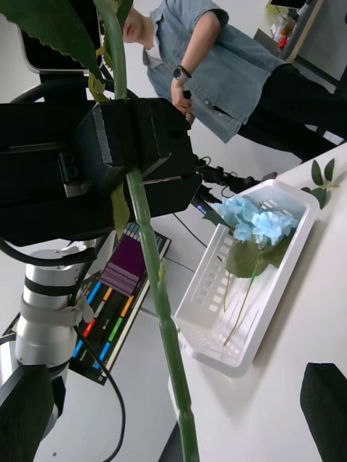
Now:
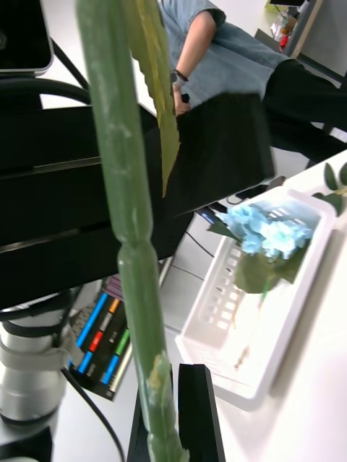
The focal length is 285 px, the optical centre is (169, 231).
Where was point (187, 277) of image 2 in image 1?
[178, 269]
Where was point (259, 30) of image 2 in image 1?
[259, 30]
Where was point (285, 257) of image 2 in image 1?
[272, 243]
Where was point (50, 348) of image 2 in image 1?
[66, 306]
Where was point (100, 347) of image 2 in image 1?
[93, 334]
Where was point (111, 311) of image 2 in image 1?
[105, 299]
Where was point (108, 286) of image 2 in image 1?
[101, 275]
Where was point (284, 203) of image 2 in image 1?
[274, 195]
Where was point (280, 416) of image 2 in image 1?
[261, 382]
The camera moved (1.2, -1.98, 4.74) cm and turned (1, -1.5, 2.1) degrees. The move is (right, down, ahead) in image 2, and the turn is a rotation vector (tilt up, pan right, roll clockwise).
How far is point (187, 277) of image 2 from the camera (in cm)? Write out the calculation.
In image 1: (178, 269)
Lens distortion: small
With the camera's turn undone = (178, 269) rotated by (-1, 1.5, -2.1) degrees = (187, 274)
Shift in y = 274 - 277 = -3 px, too small to triangulate
Depth by eye ~ 223.8 cm
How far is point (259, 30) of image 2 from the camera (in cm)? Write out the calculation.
In image 1: (259, 30)
Lens distortion: too large to triangulate
Depth by eye ~ 184.2 cm
